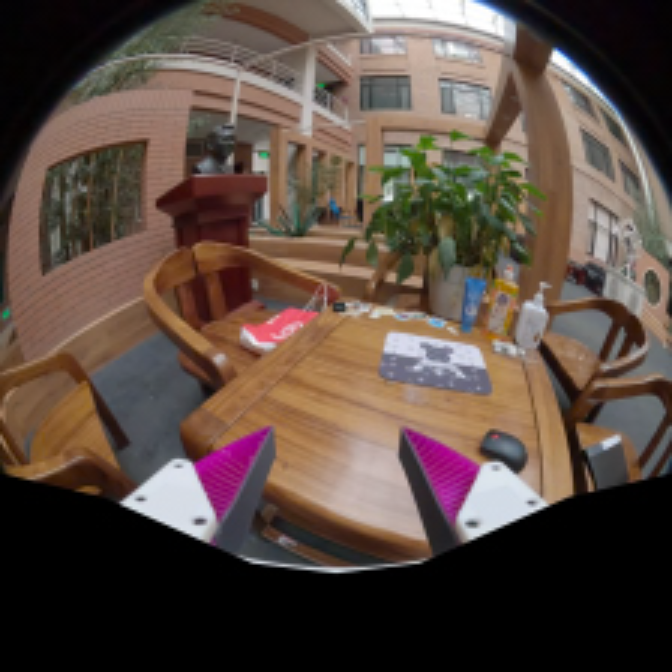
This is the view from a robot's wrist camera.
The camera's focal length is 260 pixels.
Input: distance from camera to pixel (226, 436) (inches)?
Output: 15 in
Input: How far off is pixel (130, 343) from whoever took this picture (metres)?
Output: 1.55 m
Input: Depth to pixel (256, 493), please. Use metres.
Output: 0.11 m
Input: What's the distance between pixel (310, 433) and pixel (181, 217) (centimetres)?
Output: 167 cm
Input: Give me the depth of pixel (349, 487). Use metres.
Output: 0.31 m
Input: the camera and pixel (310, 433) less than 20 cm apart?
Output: No
